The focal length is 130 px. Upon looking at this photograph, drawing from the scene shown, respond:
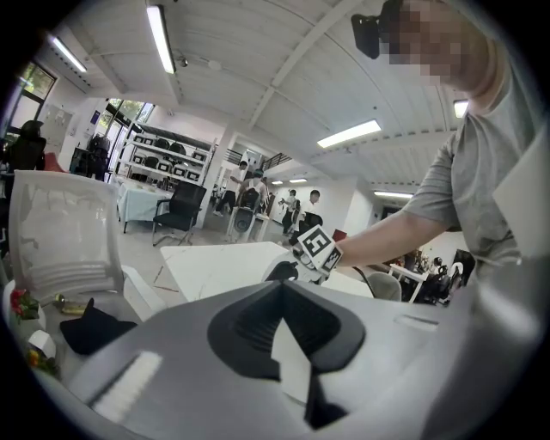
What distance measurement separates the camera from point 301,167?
14.497 ft

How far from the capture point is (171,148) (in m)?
2.03

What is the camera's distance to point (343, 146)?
263.9cm

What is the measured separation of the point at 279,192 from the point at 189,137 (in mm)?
4511

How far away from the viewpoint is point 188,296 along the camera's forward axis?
223 mm

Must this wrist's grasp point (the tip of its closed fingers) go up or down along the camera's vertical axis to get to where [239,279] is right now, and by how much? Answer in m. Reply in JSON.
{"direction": "down", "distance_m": 0.140}

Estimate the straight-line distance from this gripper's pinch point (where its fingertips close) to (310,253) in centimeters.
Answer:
16.1

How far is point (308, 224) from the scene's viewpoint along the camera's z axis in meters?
1.69

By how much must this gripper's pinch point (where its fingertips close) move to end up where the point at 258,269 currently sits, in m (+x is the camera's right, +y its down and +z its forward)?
(-0.084, 0.148, 0.370)

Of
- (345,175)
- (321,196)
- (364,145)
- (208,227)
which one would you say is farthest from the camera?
(321,196)

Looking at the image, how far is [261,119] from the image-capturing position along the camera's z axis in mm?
2618

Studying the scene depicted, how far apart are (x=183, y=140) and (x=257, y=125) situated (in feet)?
5.99

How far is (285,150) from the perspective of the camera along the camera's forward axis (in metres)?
3.47

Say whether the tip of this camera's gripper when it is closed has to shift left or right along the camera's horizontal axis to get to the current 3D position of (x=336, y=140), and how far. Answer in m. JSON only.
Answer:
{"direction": "right", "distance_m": 1.026}

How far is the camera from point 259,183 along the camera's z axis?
2423 millimetres

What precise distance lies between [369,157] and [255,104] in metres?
2.86

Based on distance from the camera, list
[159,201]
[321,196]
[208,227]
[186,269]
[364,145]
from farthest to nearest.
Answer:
[321,196]
[208,227]
[364,145]
[159,201]
[186,269]

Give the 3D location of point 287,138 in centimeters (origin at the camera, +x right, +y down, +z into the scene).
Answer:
(26.6, -214.9, 316.8)

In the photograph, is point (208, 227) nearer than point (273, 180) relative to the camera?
Yes

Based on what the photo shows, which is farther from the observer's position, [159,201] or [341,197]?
[341,197]

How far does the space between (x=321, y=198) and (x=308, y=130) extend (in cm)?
272.3

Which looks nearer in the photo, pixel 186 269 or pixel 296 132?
pixel 186 269

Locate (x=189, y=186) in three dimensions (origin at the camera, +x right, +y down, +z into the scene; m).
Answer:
(-1.410, -0.497, 1.801)

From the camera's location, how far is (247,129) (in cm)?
292.5

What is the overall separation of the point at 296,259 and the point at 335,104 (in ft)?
8.17

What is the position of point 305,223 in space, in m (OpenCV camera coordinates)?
(0.382, 0.070, 1.741)

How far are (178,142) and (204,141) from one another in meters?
0.86
